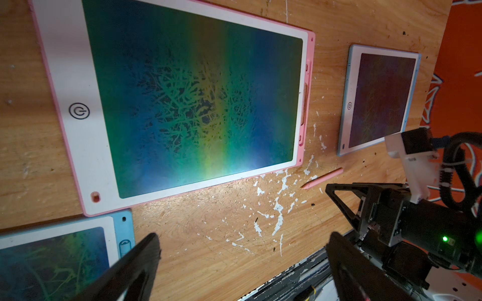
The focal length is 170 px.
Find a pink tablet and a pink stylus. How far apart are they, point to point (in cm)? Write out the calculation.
Pink tablet: at (181, 80), depth ≈ 17.3 cm
Pink stylus: at (337, 171), depth ≈ 34.7 cm
Offset across the image ≈ 28.0 cm
Depth offset = 34.7 - 17.3 = 17.4 cm
Distance = √(offset across the image² + depth offset²) = √(28.0² + 17.4²) = 33.0 cm
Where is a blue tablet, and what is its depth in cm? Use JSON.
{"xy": [54, 258], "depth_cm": 15.4}
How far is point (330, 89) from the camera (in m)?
0.29
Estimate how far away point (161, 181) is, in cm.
18.5
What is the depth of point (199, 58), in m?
0.18
